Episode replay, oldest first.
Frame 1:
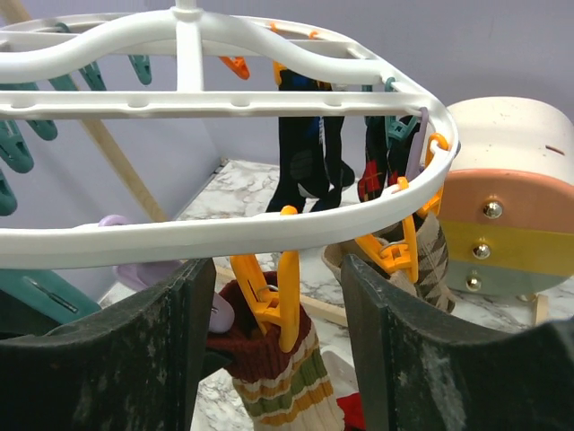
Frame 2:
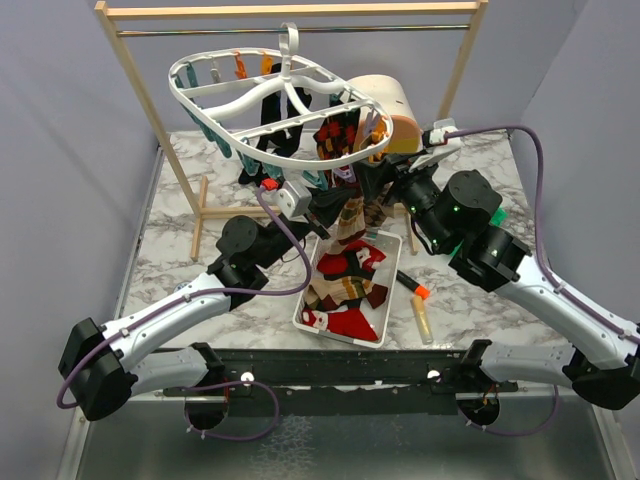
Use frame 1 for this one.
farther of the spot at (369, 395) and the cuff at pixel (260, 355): the cuff at pixel (260, 355)
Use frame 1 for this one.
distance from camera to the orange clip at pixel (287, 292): 6 inches
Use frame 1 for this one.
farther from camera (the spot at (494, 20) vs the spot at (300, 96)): the spot at (494, 20)
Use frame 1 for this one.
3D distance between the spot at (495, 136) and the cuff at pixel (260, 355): 16 inches
